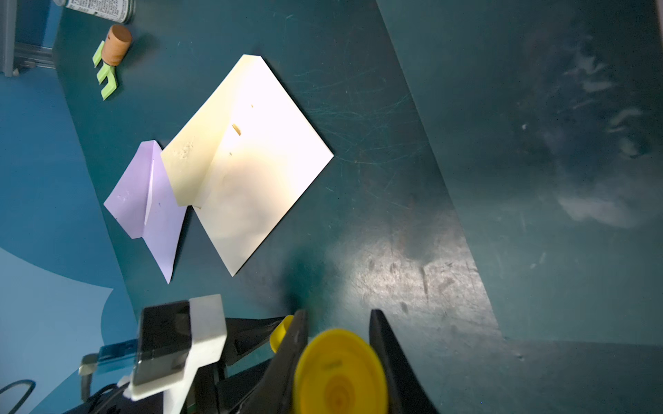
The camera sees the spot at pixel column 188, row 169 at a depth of 25.9 cm.
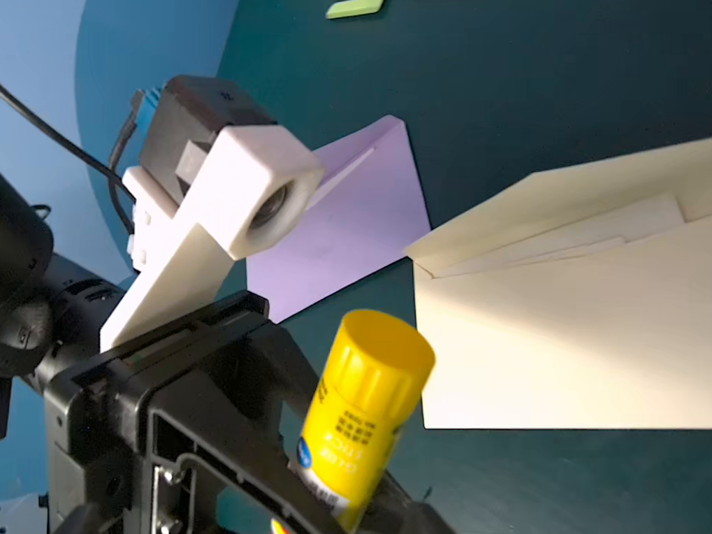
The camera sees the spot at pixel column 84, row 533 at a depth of 8.1 cm.
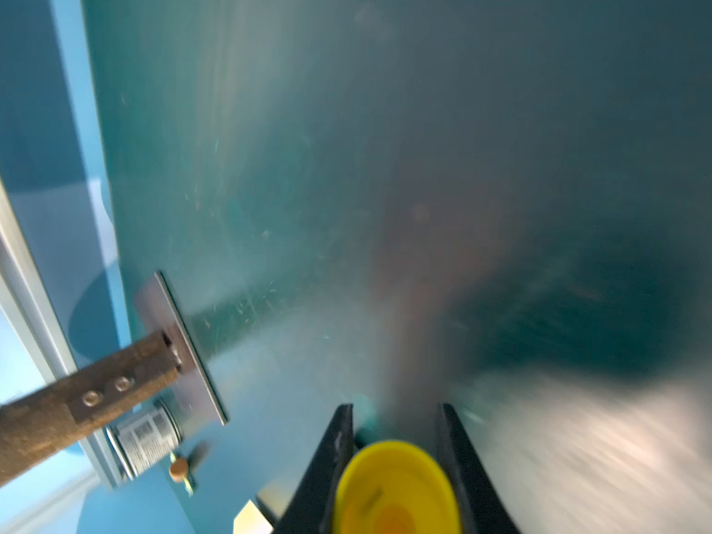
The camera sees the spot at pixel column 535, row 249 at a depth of 7.5 cm.
